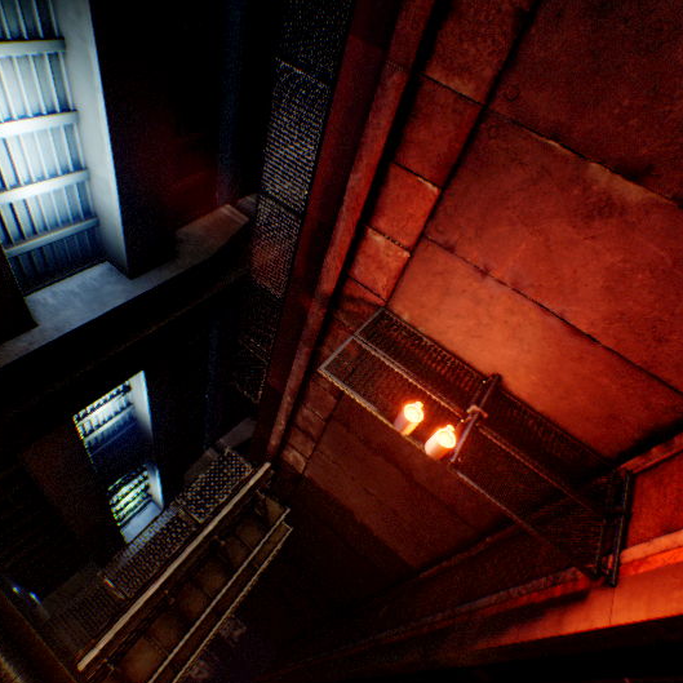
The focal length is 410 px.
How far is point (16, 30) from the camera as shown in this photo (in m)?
9.21

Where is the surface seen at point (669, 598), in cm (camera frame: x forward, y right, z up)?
(468, 358, -280)

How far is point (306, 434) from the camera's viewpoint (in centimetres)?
1245

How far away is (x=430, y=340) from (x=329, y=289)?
223cm

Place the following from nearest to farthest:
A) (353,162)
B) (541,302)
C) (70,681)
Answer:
(541,302)
(353,162)
(70,681)

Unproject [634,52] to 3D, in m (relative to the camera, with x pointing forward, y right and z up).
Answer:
(4.25, 3.03, 3.00)

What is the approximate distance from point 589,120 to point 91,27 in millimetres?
10644

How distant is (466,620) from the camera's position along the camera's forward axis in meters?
8.58

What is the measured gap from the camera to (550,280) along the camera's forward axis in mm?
6031

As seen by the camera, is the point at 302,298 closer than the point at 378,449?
Yes

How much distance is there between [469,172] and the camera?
5.81 m

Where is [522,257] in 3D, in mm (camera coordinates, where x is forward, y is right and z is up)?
(6058, 2632, 1233)

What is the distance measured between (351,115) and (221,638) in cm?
8249

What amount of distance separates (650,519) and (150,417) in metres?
22.3

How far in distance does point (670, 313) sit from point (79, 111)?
14112 millimetres

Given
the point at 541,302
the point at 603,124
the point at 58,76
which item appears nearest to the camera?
the point at 603,124

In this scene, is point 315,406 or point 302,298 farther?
point 315,406

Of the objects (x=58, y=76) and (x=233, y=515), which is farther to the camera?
(x=233, y=515)

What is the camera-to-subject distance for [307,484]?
47.2 ft

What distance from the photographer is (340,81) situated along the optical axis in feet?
20.6

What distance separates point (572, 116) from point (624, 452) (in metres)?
5.22

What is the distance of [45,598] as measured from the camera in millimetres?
28749

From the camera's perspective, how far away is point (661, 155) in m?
4.59
